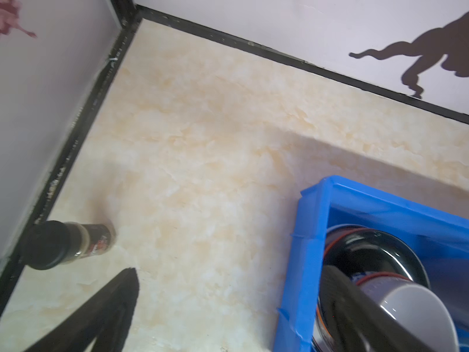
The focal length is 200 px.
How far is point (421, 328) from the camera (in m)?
0.211
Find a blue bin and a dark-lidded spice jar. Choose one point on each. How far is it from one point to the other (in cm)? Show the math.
Blue bin: pixel (440, 235), depth ≈ 30.1 cm
Dark-lidded spice jar: pixel (57, 242), depth ≈ 18.6 cm
Offset across the image ≈ 48.7 cm
Depth offset = 30.1 - 18.6 = 11.5 cm
Distance = sqrt(offset across the image^2 + depth offset^2) = sqrt(48.7^2 + 11.5^2) = 50.0 cm
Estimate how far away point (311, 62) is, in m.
0.420
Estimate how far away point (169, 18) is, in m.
0.406
